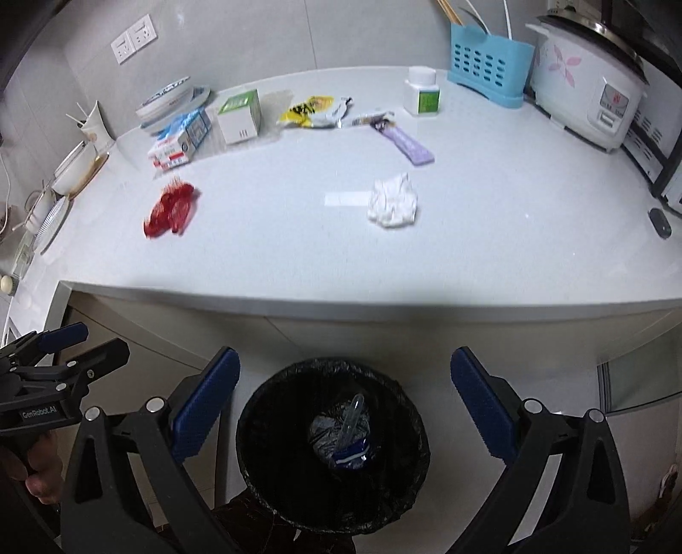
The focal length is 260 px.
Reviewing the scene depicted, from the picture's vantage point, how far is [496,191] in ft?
0.726

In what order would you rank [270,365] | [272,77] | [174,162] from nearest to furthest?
[174,162]
[272,77]
[270,365]

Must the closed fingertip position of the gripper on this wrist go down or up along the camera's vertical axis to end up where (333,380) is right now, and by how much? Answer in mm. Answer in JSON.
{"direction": "down", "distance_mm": 124}

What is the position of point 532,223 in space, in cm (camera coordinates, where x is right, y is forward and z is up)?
(17.3, 19.9, 5.0)

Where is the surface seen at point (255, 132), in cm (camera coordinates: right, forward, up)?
(-12.2, 29.6, 19.2)

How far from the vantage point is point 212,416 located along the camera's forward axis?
0.077 metres

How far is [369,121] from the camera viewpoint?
0.951 ft

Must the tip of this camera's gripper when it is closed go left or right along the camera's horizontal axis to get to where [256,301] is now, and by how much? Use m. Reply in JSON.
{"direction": "left", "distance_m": 0.071}

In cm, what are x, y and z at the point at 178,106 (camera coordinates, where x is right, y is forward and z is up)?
(-37.0, 39.4, 37.5)

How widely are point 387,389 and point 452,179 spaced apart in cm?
28.2

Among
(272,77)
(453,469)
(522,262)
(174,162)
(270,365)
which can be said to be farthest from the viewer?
(453,469)

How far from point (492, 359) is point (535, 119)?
1.410 ft

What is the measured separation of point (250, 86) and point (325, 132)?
36.2 cm

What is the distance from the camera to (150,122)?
383 millimetres

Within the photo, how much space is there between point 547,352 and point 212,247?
53.8 cm

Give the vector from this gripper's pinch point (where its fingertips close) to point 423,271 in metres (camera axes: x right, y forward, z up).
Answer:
(0.054, 0.058, 0.041)

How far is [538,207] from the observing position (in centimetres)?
20.8

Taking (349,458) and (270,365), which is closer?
(349,458)

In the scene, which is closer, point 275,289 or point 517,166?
point 275,289

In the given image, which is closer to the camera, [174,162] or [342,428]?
[174,162]

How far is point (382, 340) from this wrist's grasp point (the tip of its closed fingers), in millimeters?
194

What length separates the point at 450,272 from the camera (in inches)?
7.27

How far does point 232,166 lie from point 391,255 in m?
0.228

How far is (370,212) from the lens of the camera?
0.207 m

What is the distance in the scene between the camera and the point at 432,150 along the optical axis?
0.850ft

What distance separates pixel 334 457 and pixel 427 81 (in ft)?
2.288

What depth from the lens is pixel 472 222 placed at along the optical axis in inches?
8.07
